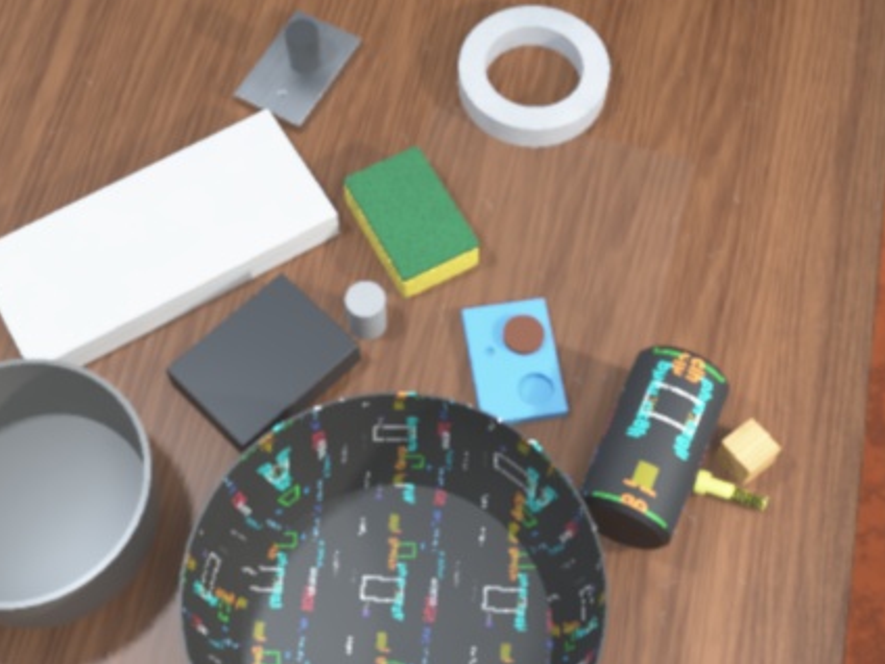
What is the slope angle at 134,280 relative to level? 0°
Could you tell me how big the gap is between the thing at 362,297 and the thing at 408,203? 0.7 inches
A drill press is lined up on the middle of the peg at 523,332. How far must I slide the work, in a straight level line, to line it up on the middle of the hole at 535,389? 1.6 inches
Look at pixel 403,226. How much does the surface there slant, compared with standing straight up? 90°
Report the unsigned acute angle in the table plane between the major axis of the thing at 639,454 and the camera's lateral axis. 66°
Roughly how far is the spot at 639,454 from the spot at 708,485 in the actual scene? 3.0 inches
